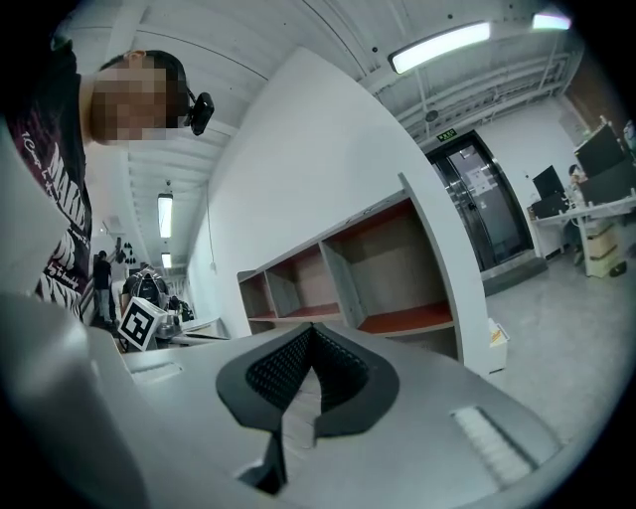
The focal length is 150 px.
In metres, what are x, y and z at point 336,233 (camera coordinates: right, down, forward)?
(0.051, -0.045, 0.380)

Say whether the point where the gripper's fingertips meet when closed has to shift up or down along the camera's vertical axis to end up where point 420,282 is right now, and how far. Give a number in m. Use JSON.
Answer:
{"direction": "down", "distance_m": 0.035}

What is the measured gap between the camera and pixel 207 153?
142.8 centimetres

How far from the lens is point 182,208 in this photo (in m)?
2.05

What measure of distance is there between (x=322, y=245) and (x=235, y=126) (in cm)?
159.5

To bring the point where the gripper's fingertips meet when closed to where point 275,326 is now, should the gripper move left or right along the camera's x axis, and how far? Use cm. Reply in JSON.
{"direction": "left", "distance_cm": 22.5}

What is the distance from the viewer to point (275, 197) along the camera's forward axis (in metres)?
0.73

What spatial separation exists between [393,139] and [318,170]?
11.61 inches

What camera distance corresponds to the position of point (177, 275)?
14.269ft

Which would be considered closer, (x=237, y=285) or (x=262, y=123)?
(x=262, y=123)

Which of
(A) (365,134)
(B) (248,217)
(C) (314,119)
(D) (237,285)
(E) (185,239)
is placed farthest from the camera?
(E) (185,239)

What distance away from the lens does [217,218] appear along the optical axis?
55.43 inches

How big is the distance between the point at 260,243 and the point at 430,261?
80.2 cm

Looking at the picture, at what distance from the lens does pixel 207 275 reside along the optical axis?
6.024ft

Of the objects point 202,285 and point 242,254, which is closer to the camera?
point 242,254

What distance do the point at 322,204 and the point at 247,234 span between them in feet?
2.03

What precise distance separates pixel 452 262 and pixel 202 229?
2.70 m

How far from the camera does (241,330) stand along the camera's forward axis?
3.736 feet

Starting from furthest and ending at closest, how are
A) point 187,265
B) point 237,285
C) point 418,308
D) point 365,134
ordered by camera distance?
point 187,265, point 237,285, point 365,134, point 418,308

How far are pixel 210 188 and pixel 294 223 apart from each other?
5.928 feet

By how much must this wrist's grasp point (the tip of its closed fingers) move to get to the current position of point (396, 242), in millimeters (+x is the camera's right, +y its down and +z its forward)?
(235, -78, 293)

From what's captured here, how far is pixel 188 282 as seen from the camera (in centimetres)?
379.6

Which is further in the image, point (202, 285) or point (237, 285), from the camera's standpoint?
point (202, 285)

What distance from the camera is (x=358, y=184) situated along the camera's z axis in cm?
45.8

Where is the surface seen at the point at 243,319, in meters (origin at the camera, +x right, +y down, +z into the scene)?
(-0.582, 0.555, 1.078)

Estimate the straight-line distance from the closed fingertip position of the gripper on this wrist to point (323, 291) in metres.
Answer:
0.48

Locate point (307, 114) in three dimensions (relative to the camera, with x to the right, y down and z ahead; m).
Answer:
(-0.043, -0.661, 0.581)
